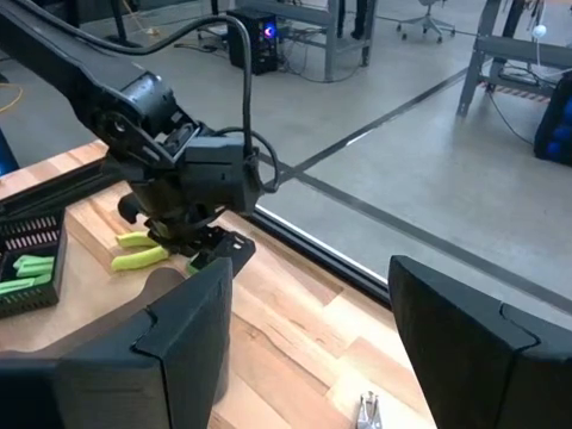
Question: Depth to the spot at 461,167, please. Answer in feet. No need to be exact.
Answer: Close to 7 feet.

Question: Estimate how far from the lens the spot at 372,242 is. Answer in feet. No need to be exact.
Answer: The camera is 6 feet from the spot at 372,242.

Question: Could you work out the distance between the spot at 372,242 and the spot at 461,167? Answer in feet. No need to be exact.
Answer: They're about 3 feet apart.

